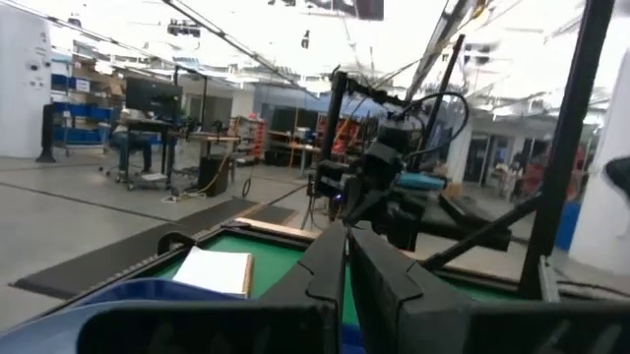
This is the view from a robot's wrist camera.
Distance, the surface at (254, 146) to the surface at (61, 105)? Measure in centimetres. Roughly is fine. around 289 centimetres
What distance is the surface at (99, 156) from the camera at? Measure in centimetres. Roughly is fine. around 510 centimetres
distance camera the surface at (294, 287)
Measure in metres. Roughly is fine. around 0.06 metres
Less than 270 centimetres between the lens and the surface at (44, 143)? no
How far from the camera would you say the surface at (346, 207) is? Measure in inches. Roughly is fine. around 19 inches
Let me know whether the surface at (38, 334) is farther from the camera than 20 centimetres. yes
